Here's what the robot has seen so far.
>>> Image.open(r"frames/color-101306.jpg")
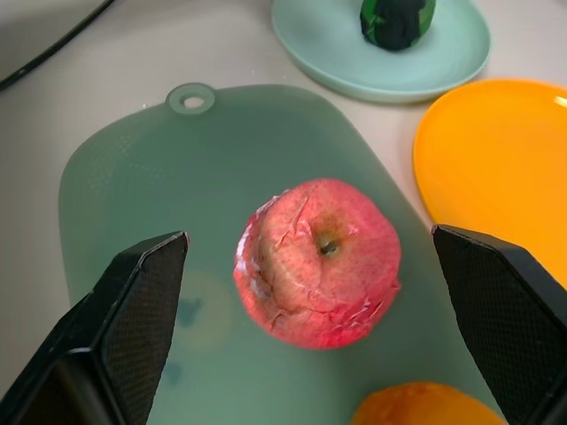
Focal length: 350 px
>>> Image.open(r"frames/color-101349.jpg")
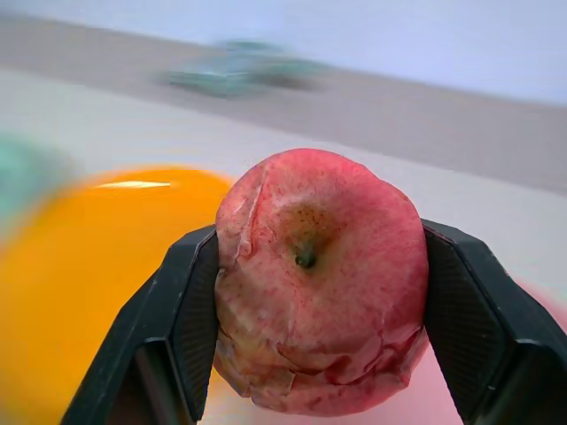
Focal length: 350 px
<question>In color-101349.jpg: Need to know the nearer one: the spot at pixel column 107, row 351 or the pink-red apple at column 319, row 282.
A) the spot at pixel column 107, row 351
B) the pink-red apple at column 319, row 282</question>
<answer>A) the spot at pixel column 107, row 351</answer>
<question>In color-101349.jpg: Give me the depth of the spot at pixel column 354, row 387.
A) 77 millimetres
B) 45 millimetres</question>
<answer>A) 77 millimetres</answer>
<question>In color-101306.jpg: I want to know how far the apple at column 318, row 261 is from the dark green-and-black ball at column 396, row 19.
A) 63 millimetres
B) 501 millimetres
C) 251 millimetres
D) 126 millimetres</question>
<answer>C) 251 millimetres</answer>
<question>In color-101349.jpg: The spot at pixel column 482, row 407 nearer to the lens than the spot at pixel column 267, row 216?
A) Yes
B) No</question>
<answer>A) Yes</answer>
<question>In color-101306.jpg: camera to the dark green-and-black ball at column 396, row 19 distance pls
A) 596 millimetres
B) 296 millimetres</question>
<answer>B) 296 millimetres</answer>
